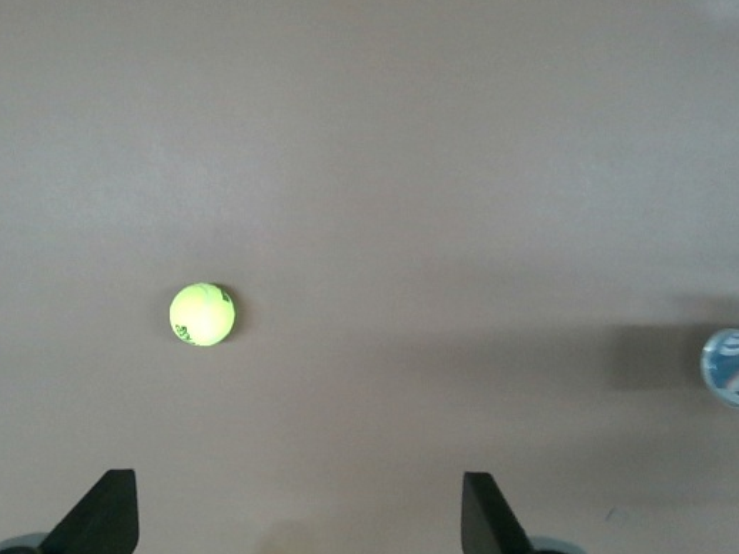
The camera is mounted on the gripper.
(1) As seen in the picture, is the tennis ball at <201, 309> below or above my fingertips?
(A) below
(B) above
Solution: B
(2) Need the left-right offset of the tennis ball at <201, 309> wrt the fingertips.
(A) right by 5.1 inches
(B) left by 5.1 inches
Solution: B
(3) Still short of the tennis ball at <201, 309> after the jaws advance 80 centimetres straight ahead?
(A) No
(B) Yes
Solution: A
